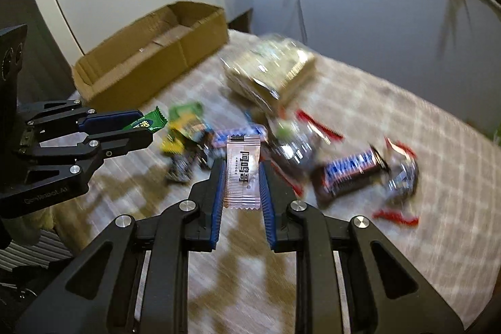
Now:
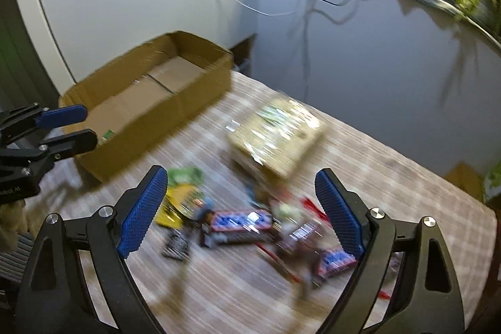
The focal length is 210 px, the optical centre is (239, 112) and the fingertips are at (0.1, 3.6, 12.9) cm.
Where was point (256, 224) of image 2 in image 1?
[253, 136]
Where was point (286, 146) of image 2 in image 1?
[277, 69]
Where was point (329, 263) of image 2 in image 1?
[331, 175]
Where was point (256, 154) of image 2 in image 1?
[249, 75]
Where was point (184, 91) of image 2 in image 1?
[184, 38]
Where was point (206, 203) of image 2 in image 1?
[206, 128]
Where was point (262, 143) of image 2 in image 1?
[254, 67]
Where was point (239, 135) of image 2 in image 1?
[233, 63]
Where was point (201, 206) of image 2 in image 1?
[202, 130]
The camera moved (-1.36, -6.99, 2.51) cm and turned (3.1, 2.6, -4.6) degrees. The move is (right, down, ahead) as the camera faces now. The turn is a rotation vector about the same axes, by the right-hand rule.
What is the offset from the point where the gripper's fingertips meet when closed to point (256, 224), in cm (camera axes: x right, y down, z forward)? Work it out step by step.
Match in image 1: (253, 136)
Lens distortion: too large to triangulate
Depth by eye ≈ 17.8 cm
Right of the camera ≈ 1.6 cm
Down from the camera ≈ 10.6 cm
Offset = (right, down, depth) - fingertips = (1.6, 10.6, 17.8) - (0.1, 3.6, 12.9) = (1.5, 7.0, 4.9) cm
Between the fingers? no
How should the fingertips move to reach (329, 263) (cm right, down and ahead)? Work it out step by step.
Match in image 1: (331, 175)
Lens distortion: too large to triangulate
Depth by eye ≈ 14.4 cm
Right of the camera ≈ 8.4 cm
Down from the camera ≈ 14.0 cm
Offset = (right, down, depth) - fingertips = (8.4, 14.0, 14.4) - (0.1, 3.6, 12.9) = (8.3, 10.4, 1.5) cm
Between the fingers? no
